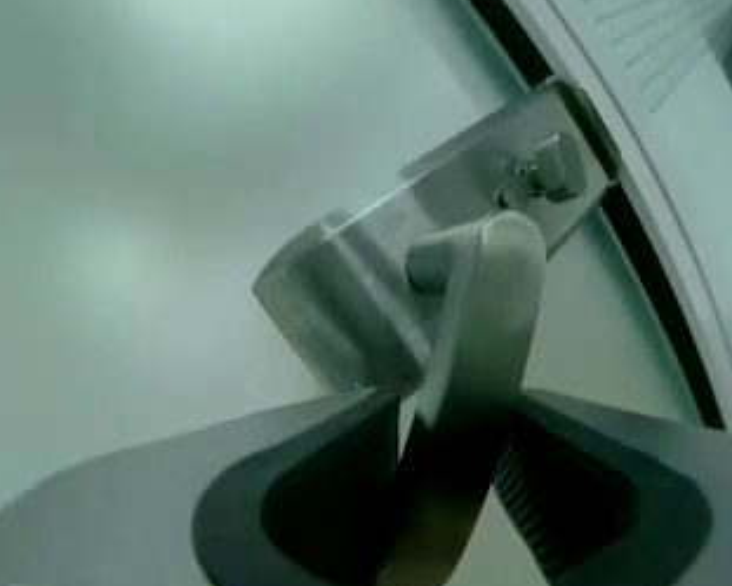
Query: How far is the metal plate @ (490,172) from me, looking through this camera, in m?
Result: about 0.130 m
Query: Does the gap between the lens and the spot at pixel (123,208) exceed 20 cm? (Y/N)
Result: N
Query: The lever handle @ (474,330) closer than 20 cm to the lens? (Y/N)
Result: Y
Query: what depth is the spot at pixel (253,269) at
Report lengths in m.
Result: about 0.133 m
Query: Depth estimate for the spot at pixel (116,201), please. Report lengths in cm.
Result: about 11.2 cm
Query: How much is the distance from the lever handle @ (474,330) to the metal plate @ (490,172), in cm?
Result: about 7.3 cm
